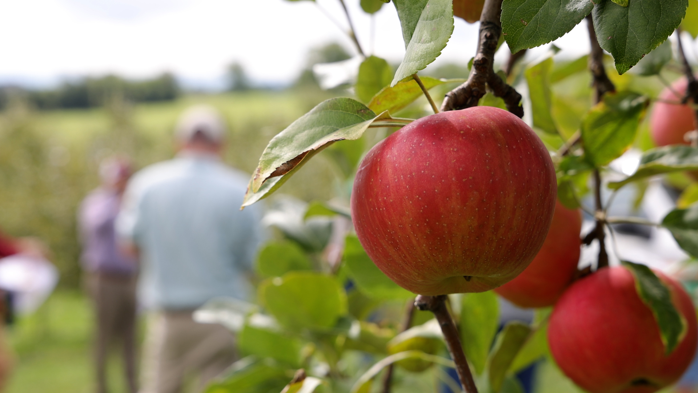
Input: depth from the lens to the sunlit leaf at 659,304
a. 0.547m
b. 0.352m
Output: b.
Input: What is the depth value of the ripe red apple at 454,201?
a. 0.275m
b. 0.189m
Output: a.
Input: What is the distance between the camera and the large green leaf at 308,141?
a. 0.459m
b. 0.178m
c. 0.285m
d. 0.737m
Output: c.
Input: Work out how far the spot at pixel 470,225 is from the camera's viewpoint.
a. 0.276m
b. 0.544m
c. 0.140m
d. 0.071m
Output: a.
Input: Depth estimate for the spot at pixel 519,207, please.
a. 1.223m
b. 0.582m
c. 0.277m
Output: c.
